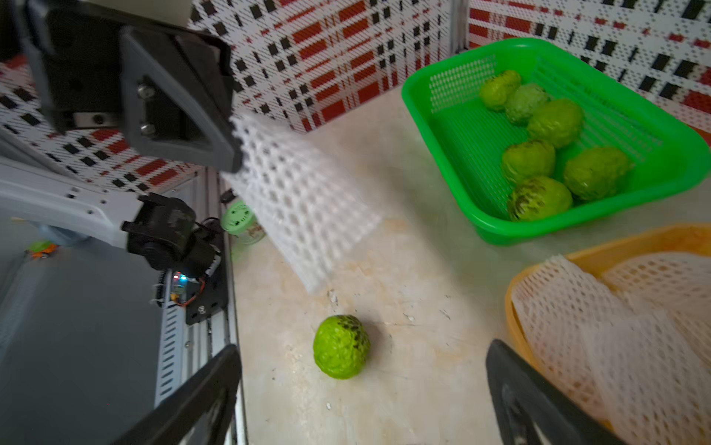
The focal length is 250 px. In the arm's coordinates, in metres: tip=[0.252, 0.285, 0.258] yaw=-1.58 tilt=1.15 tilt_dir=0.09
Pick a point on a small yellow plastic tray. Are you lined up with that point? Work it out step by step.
Small yellow plastic tray: at (613, 252)
Going straight down, the gripper lands at: (404, 409)
Error right in the picture ≈ 0.245 m
Error up in the picture ≈ 0.127 m
Picture right, in the arm's axes = (cos(yaw), sin(yaw)) = (cos(-1.58), sin(-1.58)) = (-0.009, -1.000)
Picture up, in the arm's axes = (-sin(yaw), cos(yaw)) = (1.000, -0.009)
Move = error right × picture right + error up × picture up = 0.245 × (-0.009, -1.000) + 0.127 × (1.000, -0.009) = (0.125, -0.246) m
Goal = tip + move = (0.252, 0.285) + (0.125, -0.246) = (0.377, 0.039) m
Length of the move = √(0.125² + (-0.246)²) = 0.276 m
Lined up (within 0.02 m)? 0.276 ≥ 0.02, so no
